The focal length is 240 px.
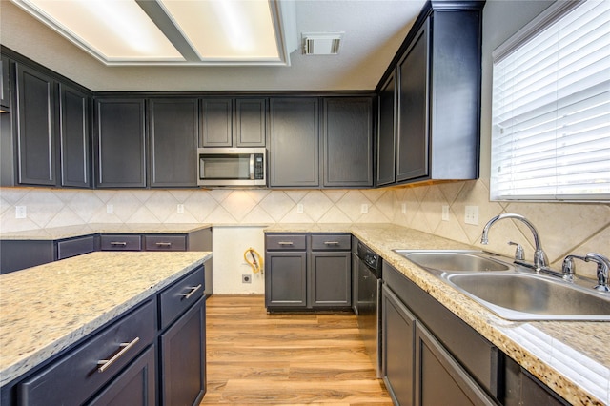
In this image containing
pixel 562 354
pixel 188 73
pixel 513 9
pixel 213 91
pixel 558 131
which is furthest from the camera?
pixel 213 91

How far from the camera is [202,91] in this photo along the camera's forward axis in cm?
263

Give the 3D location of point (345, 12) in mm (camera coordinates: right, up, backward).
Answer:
(251, 1176, -1497)

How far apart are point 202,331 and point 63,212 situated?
2605 mm

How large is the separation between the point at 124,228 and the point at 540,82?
3.46m

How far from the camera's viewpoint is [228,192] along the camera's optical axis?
3.01 meters

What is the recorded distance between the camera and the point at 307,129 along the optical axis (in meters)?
2.66

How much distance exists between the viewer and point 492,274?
1.02 meters

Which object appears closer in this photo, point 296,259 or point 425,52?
point 425,52

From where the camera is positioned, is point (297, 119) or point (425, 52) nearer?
point (425, 52)

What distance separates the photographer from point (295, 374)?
5.39 feet

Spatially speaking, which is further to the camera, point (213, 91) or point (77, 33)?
point (213, 91)

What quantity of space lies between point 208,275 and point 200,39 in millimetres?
2382

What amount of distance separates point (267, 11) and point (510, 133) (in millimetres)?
1506

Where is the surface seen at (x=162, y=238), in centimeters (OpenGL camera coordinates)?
(-143, -36, -244)

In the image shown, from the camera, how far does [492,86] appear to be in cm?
137

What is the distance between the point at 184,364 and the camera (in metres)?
1.14

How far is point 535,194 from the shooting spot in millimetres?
1139

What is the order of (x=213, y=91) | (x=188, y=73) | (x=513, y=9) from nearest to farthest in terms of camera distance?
(x=513, y=9) → (x=188, y=73) → (x=213, y=91)

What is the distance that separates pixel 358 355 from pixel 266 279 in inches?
42.3

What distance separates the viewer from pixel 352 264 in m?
2.42

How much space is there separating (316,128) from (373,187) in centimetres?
90

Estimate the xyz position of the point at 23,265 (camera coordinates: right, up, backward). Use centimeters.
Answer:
(-239, -53, -205)
